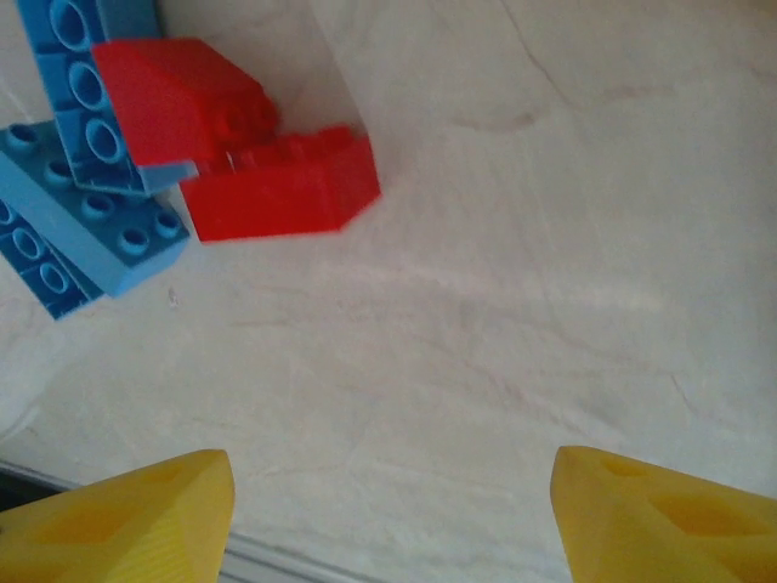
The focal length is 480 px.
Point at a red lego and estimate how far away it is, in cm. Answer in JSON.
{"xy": [187, 106], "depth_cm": 12.2}
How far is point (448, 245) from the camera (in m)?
0.15
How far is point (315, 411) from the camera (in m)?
0.21
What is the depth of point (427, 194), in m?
0.14
